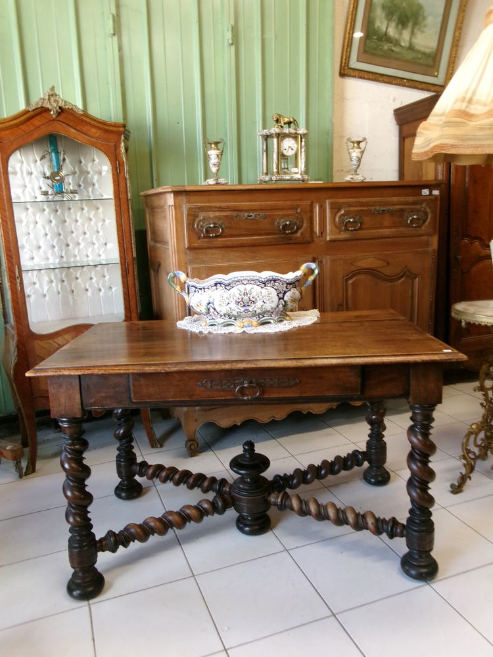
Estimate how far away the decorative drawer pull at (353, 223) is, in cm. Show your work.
Endpoints: (341, 223), (362, 223)
Physical span ≈ 10.0 cm
Span in the image = 362 − 341 = 21 px
Focal length ≈ 530 px
Distance = focal length × physical span ÷ span in the image = 530 × 10.0 ÷ 21 = 252.4 cm
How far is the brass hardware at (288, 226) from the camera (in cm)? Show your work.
Endpoints: (276, 225), (300, 225)
Physical span ≈ 11.6 cm
Span in the image = 300 − 276 = 24 px
Distance = focal length × physical span ÷ span in the image = 530 × 11.6 ÷ 24 = 256.2 cm
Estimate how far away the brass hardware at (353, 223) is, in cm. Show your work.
Endpoints: (341, 223), (362, 223)
Physical span ≈ 10.2 cm
Span in the image = 362 − 341 = 21 px
Distance = focal length × physical span ÷ span in the image = 530 × 10.2 ÷ 21 = 257.4 cm
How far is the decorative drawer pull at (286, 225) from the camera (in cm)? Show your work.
Endpoints: (276, 225), (300, 225)
Physical span ≈ 11.7 cm
Span in the image = 300 − 276 = 24 px
Distance = focal length × physical span ÷ span in the image = 530 × 11.7 ÷ 24 = 258.4 cm
